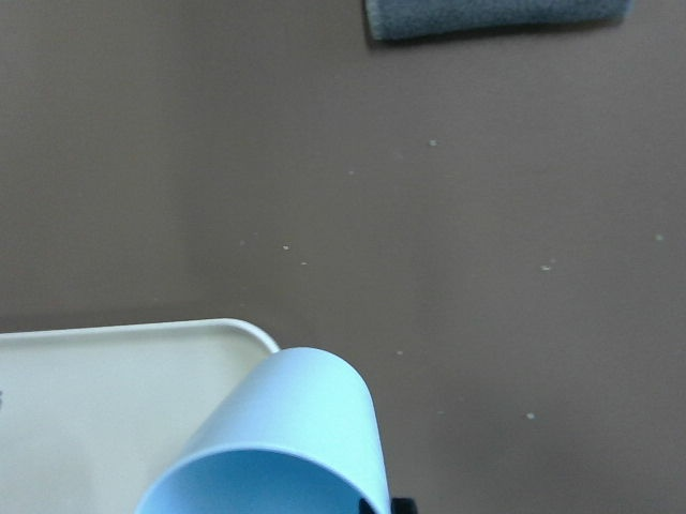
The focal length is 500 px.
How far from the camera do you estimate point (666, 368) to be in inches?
9.50

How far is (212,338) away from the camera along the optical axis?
278 millimetres

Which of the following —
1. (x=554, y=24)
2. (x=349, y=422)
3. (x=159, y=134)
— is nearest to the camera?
(x=349, y=422)

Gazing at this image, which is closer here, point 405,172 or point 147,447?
point 405,172

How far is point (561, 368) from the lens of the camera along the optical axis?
250 mm

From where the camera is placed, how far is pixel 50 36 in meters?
0.282

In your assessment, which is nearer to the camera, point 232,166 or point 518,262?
point 518,262

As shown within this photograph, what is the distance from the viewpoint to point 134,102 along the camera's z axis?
0.277m

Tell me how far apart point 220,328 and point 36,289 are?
0.119 metres

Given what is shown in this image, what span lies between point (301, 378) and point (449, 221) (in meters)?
0.118

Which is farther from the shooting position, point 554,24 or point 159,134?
point 159,134

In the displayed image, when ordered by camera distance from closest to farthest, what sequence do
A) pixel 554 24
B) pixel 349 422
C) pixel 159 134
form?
1. pixel 349 422
2. pixel 554 24
3. pixel 159 134

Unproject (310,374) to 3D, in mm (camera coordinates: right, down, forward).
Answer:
(-13, 45, 186)

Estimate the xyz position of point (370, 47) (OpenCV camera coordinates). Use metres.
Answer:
(0.013, -0.106, 0.253)

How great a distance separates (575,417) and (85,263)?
0.925ft

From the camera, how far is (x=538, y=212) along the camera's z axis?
0.246 m

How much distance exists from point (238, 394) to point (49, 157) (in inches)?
8.01

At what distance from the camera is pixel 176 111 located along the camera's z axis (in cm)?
27.3

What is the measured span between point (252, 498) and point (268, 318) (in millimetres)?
101

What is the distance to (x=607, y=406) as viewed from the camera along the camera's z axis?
0.812 ft

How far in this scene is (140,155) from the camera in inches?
10.97

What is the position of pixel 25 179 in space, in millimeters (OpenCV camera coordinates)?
(-189, -45, 292)

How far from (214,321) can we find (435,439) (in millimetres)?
136
